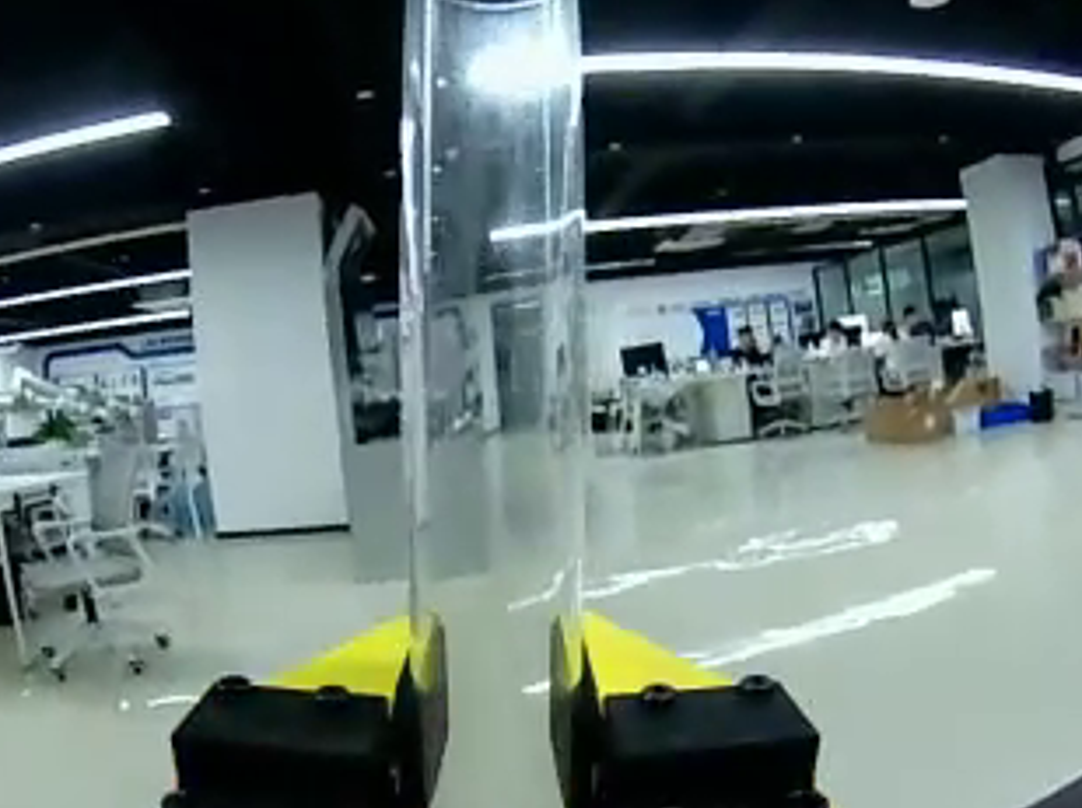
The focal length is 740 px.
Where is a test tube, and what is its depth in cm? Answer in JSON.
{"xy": [488, 61], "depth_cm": 8.7}
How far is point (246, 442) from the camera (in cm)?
472.3
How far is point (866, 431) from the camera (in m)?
5.598
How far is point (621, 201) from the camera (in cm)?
514.7
